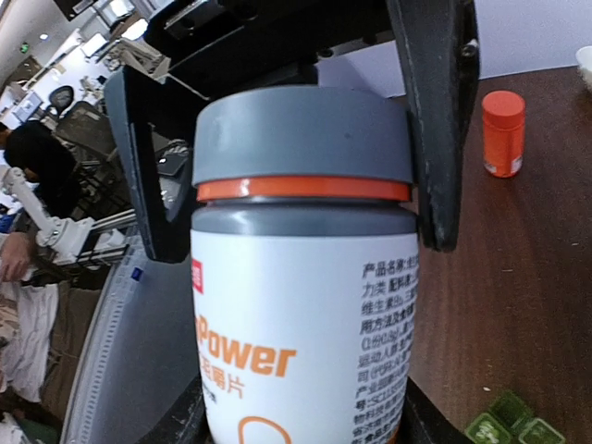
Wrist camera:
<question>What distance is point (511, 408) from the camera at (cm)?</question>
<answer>20.9 centimeters</answer>
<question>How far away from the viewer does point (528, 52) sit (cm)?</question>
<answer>44.9 centimeters</answer>
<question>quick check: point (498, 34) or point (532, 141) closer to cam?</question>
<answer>Point (532, 141)</answer>
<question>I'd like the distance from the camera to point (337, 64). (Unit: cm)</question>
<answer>59.7 centimeters</answer>
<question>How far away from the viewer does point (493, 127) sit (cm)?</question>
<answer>30.9 centimeters</answer>
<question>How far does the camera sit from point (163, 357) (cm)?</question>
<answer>43.7 centimeters</answer>
